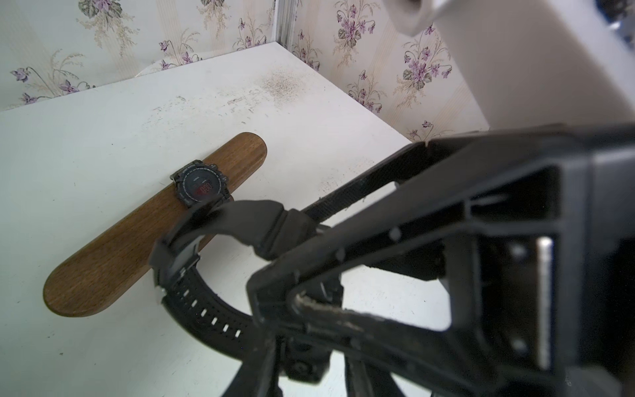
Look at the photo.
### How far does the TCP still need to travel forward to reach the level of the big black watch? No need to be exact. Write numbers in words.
one hundred sixty-six millimetres

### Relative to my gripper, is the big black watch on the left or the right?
left

